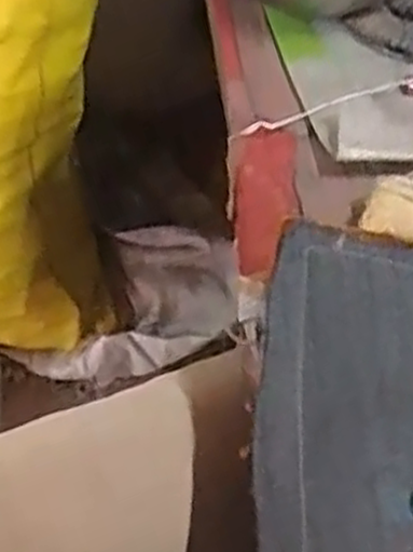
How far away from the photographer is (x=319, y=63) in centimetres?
47.6

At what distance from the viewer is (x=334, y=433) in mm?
338

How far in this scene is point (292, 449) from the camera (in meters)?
0.333

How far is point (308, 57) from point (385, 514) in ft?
0.868

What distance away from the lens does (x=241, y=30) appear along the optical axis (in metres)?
0.491

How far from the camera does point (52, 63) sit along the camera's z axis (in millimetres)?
747

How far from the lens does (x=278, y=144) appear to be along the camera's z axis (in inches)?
17.48

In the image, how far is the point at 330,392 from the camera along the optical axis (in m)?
0.346

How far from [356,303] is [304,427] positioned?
0.206ft

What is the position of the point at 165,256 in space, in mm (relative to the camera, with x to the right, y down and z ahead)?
(-43, -20, 923)

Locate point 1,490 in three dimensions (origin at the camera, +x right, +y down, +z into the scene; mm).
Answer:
(-91, 96, 378)

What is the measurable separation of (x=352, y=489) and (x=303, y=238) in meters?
0.110

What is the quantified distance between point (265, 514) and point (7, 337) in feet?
1.973

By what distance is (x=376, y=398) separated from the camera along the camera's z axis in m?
0.348

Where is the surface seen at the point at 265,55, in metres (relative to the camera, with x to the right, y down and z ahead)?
(0.034, -0.121, 0.478)

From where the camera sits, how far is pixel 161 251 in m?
0.923
